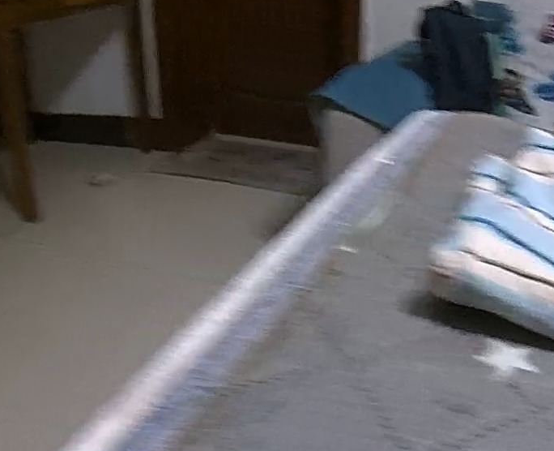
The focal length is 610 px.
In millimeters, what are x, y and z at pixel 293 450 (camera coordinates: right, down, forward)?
(6, 71, 183)

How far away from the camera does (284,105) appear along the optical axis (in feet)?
8.326

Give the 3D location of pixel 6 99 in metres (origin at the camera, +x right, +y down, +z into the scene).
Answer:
(-0.855, -0.437, 1.792)

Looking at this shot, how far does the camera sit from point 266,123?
8.548ft

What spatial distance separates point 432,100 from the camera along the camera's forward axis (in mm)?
1291

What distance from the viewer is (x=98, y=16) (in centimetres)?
243.9

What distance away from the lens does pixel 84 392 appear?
3.898 feet

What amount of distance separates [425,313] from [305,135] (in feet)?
7.578

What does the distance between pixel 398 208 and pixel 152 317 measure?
3.827ft

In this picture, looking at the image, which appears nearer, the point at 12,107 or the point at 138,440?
the point at 138,440

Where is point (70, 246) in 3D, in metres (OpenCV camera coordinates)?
(-0.635, 0.050, 1.799)

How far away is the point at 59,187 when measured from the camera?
88.94 inches

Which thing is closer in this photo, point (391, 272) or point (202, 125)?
point (391, 272)

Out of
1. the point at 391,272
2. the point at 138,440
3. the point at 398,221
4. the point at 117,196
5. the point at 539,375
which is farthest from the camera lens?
the point at 117,196

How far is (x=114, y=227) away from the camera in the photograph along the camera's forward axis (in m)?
1.905

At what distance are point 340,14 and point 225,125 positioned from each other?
0.842m

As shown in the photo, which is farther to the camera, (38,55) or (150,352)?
(38,55)

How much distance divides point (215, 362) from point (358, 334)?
59 millimetres

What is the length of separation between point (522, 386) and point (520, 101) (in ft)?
4.919

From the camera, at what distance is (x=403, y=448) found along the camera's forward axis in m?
0.183

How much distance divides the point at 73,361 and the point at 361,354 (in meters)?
1.188

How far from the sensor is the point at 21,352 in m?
1.309

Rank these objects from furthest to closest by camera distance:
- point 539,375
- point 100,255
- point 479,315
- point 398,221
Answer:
point 100,255, point 398,221, point 479,315, point 539,375
